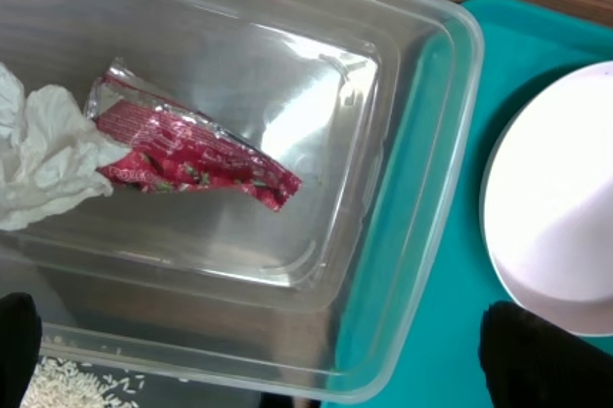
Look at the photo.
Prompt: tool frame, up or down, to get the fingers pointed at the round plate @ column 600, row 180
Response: Go down.

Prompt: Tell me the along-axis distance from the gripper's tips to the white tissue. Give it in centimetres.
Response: Estimated 14.5 cm.

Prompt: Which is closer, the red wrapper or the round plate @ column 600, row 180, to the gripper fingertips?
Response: The red wrapper is closer.

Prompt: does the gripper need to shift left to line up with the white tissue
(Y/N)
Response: Y.

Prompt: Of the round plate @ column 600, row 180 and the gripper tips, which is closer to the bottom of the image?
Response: The gripper tips are closer to the bottom edge than the round plate @ column 600, row 180.

